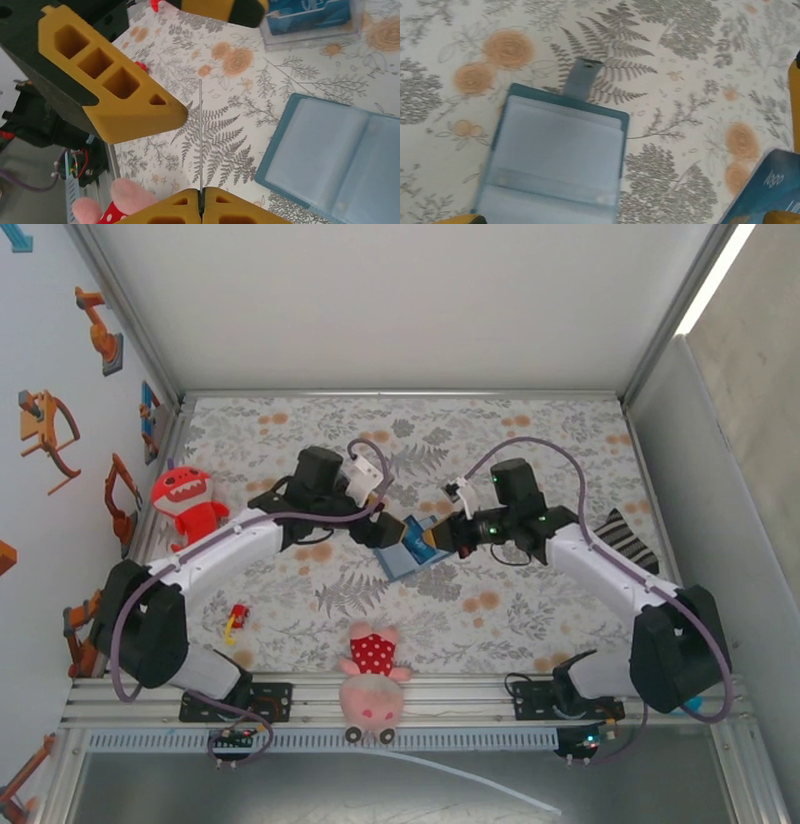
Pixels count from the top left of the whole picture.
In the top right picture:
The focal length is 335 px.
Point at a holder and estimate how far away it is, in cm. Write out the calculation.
Pixel: (552, 198)
Edge pixels: (482, 178), (618, 192)
Size in the image = sqrt((618 - 482)^2 + (192 - 178)^2) = 137 px
Actual size: about 10.1 cm
Distance = focal length * actual size / size in the image = 335 * 10.1 / 137 = 24.7 cm
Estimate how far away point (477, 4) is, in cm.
29.7
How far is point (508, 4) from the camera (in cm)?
30.7
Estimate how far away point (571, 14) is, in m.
0.327
